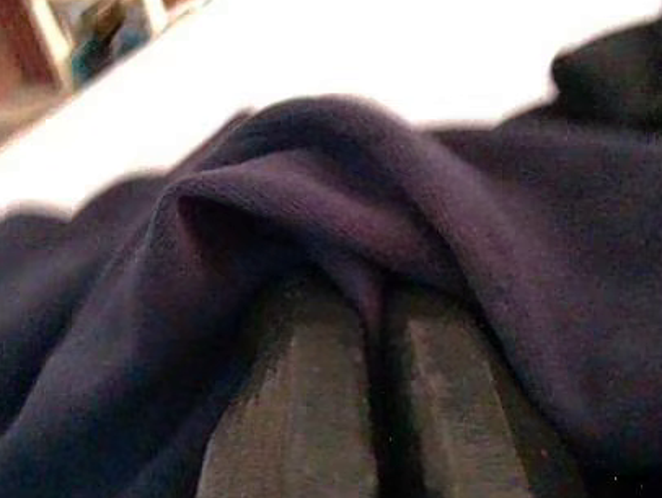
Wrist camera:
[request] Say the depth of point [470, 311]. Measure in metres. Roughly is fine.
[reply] 0.07
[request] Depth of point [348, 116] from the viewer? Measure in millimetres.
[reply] 84
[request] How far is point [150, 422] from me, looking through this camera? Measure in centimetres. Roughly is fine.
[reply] 9
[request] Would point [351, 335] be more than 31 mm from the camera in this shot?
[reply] yes
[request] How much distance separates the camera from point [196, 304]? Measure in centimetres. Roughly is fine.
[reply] 8
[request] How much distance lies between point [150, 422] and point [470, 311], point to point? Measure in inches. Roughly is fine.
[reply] 2
